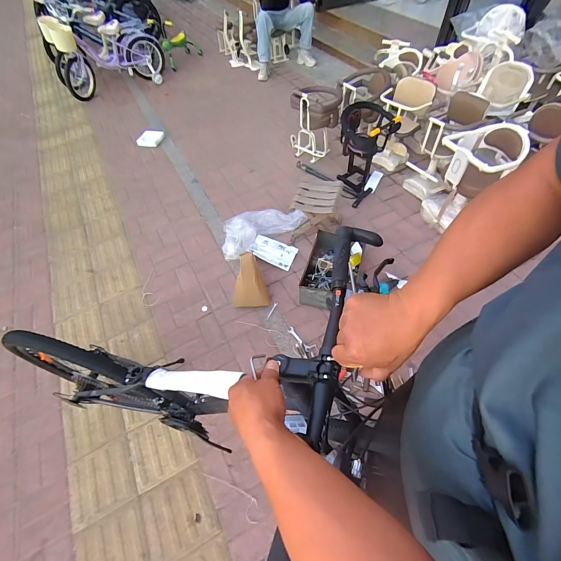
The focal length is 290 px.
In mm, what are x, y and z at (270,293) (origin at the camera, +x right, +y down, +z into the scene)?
(-52, 71, 1567)

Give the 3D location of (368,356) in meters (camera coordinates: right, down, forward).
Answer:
(0.104, 0.090, 0.345)

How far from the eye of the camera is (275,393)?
0.382 m

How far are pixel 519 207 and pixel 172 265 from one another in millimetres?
1694

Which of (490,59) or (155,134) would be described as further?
(155,134)

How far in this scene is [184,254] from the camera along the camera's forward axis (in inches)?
71.23

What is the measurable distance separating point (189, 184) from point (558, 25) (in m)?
2.503

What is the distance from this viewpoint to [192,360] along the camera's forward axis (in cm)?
137.7

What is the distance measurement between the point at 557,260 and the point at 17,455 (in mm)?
1748

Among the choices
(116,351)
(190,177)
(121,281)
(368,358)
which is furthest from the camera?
(190,177)

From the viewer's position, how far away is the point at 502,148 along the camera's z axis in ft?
4.871

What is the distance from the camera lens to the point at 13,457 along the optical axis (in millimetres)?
1180

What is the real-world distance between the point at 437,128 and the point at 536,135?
485 mm

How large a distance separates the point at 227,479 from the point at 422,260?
1.423 meters

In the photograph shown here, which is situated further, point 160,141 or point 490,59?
point 160,141

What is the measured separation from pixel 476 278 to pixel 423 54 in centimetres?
228.9

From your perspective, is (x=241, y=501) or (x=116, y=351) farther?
(x=116, y=351)

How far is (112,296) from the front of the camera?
1.605 m

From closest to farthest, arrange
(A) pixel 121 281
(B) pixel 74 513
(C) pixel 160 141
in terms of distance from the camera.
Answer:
1. (B) pixel 74 513
2. (A) pixel 121 281
3. (C) pixel 160 141

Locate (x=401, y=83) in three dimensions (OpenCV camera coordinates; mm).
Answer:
(747, -1216, 1800)

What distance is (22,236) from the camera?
6.287 ft

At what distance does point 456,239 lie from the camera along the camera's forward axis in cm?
34.5

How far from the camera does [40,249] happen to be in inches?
75.44
